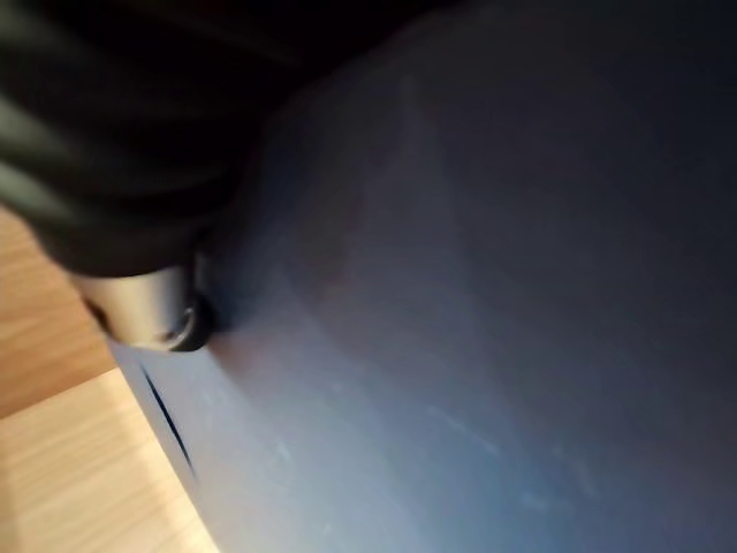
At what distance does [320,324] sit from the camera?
0.069m

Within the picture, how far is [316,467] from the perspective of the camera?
90 millimetres

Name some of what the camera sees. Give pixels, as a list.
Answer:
- blue folder panel [483, 324]

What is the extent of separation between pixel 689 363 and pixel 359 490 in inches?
2.58

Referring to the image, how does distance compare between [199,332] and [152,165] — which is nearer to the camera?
[152,165]

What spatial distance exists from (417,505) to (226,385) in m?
0.066

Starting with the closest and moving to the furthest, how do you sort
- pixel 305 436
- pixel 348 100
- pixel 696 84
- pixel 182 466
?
pixel 696 84, pixel 348 100, pixel 305 436, pixel 182 466

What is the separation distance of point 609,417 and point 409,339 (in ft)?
0.085

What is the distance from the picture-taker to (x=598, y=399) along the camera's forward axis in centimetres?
4.1

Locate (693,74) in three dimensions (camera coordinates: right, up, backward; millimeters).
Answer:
(26, 17, -27)

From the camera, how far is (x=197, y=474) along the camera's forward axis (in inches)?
6.52

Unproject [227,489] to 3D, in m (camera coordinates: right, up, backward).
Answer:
(-0.048, -0.076, -0.143)

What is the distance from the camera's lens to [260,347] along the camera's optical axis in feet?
0.288

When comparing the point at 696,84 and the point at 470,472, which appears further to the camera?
the point at 470,472

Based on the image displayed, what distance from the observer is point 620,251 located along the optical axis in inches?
1.36

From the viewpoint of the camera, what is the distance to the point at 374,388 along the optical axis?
0.065 metres

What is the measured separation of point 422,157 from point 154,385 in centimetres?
16.4

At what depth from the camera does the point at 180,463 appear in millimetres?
182
